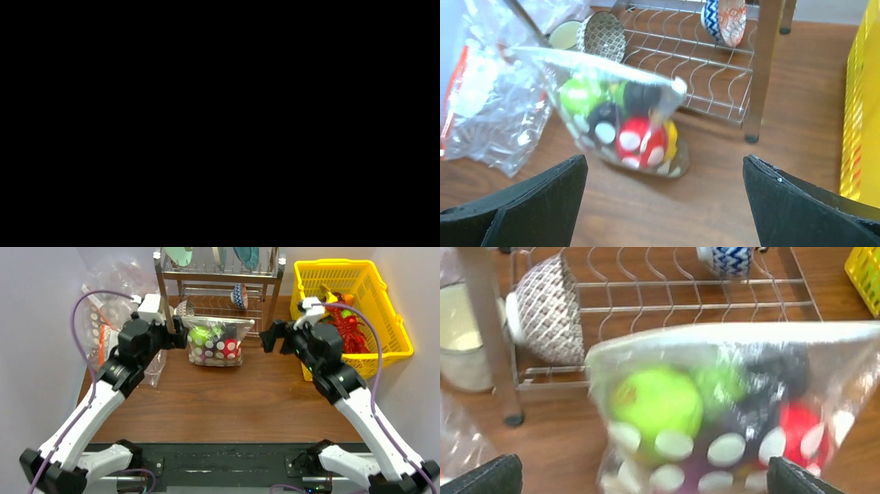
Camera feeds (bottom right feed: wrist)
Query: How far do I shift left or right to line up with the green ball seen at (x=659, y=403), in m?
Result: right by 0.004
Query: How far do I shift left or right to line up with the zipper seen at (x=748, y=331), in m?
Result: right by 0.067
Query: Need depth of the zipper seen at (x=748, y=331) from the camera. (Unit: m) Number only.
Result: 0.302
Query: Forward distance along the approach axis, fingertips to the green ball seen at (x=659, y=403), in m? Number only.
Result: 0.118
